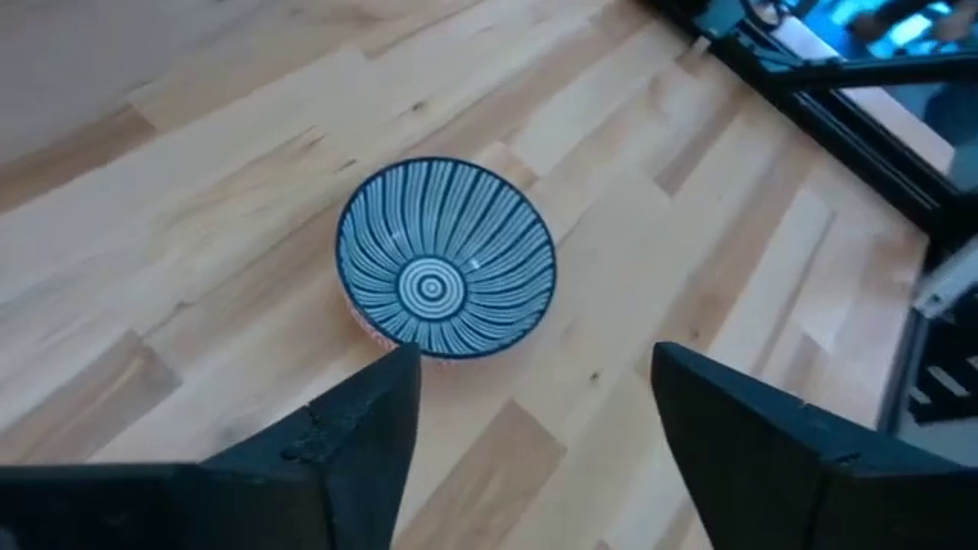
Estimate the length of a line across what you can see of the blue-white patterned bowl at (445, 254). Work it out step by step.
Physical span ≈ 11.7 cm
Opposite edges: (446, 158), (446, 358)
Span in the image = 358 − 158 = 200 px
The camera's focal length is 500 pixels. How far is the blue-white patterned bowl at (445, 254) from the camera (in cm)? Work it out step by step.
Depth = focal length × physical span ÷ span in the image = 500 × 11.7 ÷ 200 = 29.2 cm
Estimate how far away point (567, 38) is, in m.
0.476
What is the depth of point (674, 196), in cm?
42.7
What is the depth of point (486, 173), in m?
0.298
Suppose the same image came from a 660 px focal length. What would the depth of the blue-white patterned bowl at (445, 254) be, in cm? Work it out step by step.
Depth = focal length × physical span ÷ span in the image = 660 × 11.7 ÷ 200 = 38.6 cm
